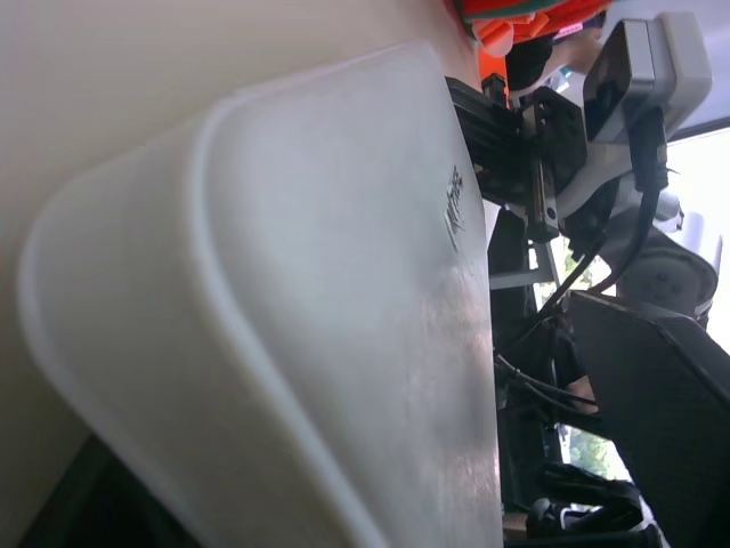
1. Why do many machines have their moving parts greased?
Grease reduces friction and wear where the parts rub together.
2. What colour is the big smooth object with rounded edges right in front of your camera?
Whitish grey
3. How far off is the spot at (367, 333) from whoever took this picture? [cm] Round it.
6 centimeters
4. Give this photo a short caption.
Close-up beside a robotics workspace
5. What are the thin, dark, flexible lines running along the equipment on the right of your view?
They are cables.
